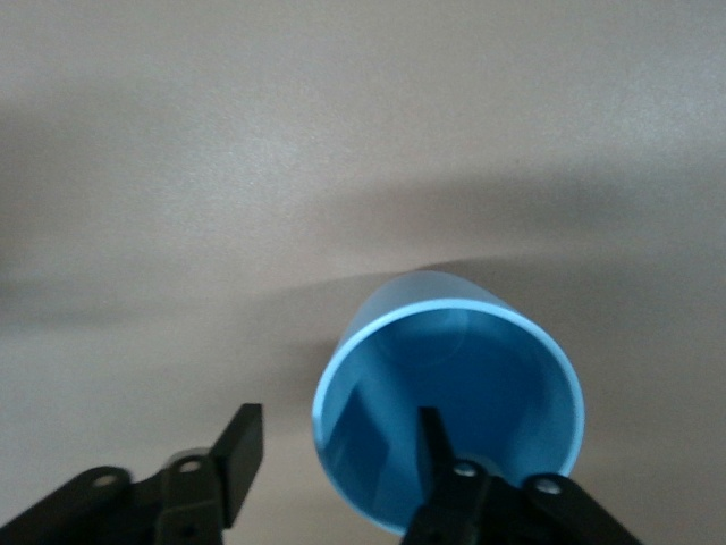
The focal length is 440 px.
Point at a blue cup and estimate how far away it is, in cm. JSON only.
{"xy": [432, 341], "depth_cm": 23.2}
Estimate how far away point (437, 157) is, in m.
0.21
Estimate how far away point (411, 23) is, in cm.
20.1
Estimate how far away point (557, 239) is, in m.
0.22
